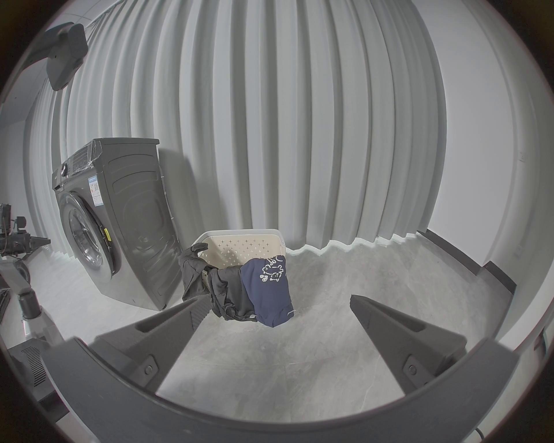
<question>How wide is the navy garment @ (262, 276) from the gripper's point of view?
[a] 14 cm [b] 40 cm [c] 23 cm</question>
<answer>a</answer>
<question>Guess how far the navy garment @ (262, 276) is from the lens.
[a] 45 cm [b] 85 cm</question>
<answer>a</answer>
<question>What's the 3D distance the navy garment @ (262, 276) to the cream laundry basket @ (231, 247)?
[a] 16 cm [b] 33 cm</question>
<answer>b</answer>
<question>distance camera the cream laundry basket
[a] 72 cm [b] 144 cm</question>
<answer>a</answer>
